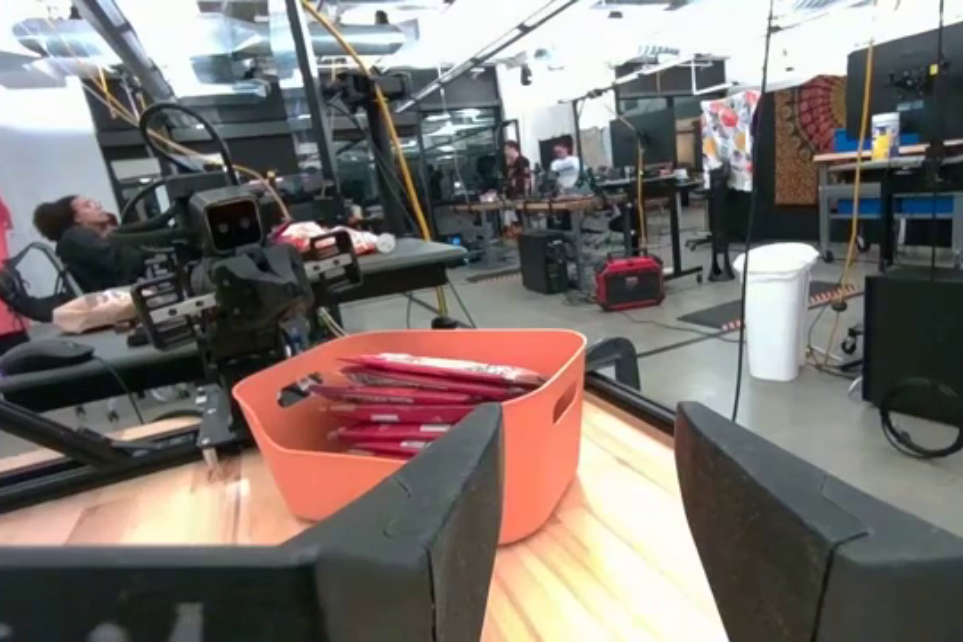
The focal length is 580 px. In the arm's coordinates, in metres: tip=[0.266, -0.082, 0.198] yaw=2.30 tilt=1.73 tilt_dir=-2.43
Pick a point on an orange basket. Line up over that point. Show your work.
Orange basket: at (321, 478)
Where the gripper would land: below the picture
Offset right in the picture ≈ -0.197 m
Offset up in the picture ≈ 0.303 m
Picture right, in the arm's axes = (cos(yaw), sin(yaw)) = (cos(2.30), sin(2.30)) = (-0.666, 0.746)
Picture up, in the arm's axes = (-sin(yaw), cos(yaw)) = (-0.746, -0.666)
Move = offset right × picture right + offset up × picture up = -0.197 × (-0.666, 0.746) + 0.303 × (-0.746, -0.666) = (-0.095, -0.349) m
Target = tip + move = (0.266, -0.082) + (-0.095, -0.349) = (0.171, -0.431) m
Distance to move = √((-0.095)² + (-0.349)²) = 0.362 m
Already lined up (within 0.02 m)? 0.362 ≥ 0.02, so no
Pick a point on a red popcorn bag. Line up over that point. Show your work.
Red popcorn bag: at (452, 368)
Where the gripper would land: below the picture
Offset right in the picture ≈ -0.096 m
Offset up in the picture ≈ 0.357 m
Picture right, in the arm's axes = (cos(yaw), sin(yaw)) = (cos(2.30), sin(2.30)) = (-0.666, 0.746)
Picture up, in the arm's axes = (-sin(yaw), cos(yaw)) = (-0.746, -0.666)
Move = offset right × picture right + offset up × picture up = -0.096 × (-0.666, 0.746) + 0.357 × (-0.746, -0.666) = (-0.202, -0.309) m
Target = tip + move = (0.266, -0.082) + (-0.202, -0.309) = (0.064, -0.391) m
Distance to move = √((-0.202)² + (-0.309)²) = 0.369 m
Already lined up (within 0.02 m)? 0.369 ≥ 0.02, so no
